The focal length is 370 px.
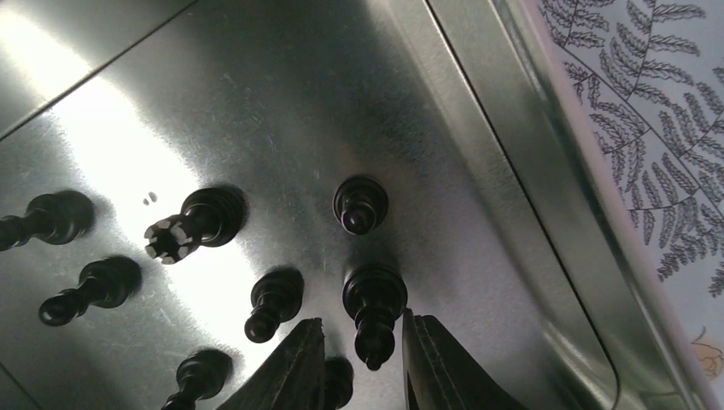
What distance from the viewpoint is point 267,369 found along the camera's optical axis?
0.07m

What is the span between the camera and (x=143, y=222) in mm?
113

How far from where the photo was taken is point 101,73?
10.4 centimetres

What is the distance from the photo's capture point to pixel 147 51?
0.338ft

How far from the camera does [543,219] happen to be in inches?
4.35

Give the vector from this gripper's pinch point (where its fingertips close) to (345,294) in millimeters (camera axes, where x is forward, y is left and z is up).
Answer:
(14, 7, 8)

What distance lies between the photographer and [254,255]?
4.50 inches

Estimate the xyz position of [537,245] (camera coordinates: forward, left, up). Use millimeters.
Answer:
(113, -54, -11)

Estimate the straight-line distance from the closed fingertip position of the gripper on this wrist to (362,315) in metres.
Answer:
0.008

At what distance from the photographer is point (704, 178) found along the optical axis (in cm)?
11.0

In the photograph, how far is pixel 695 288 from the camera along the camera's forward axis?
118 mm

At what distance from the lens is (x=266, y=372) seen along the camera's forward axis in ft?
0.21

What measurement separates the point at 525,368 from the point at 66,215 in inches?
5.95

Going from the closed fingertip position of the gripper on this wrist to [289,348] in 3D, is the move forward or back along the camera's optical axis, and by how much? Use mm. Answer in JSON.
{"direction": "back", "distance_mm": 20}

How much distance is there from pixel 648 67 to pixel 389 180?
0.266ft

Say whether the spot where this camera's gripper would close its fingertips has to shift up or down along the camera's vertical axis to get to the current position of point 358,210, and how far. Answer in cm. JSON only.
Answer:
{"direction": "up", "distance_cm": 3.3}

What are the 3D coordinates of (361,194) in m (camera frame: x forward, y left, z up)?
(0.099, 0.001, 0.004)

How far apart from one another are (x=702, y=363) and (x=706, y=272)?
0.109ft

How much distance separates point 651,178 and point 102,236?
0.561 ft

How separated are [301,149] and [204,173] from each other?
3.0cm

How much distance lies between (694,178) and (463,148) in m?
0.07

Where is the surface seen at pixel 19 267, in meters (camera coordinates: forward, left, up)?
(0.118, 0.112, -0.019)
